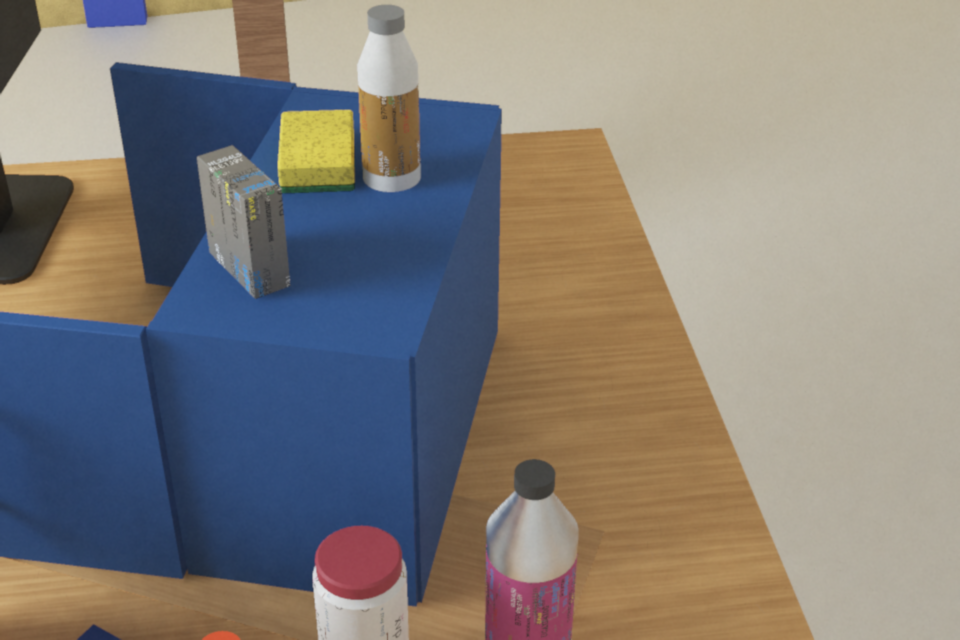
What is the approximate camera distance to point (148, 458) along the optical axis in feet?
3.635

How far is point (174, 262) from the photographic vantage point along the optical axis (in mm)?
1507

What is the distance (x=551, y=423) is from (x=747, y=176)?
80.31 inches

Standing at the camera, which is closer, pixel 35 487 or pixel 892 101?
pixel 35 487

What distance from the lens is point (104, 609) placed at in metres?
1.167

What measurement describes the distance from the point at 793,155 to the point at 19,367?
257.0 cm

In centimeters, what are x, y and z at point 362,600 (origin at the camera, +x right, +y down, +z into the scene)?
(-8.4, 20.2, 100.5)

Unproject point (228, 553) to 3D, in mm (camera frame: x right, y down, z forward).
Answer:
(-211, 196, 1172)

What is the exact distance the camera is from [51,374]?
3.508 feet

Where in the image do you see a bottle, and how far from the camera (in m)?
[531,560], 1.026 m

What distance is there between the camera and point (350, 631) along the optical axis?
101.9 cm

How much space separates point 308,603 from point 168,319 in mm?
283

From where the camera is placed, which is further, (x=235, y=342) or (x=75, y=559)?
(x=75, y=559)

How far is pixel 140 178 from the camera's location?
4.757ft

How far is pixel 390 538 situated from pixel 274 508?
0.457ft

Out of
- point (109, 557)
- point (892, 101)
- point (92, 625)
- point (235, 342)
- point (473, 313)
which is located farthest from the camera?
point (892, 101)

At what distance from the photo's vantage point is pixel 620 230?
1.631 metres

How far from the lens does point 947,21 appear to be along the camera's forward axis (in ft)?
12.970
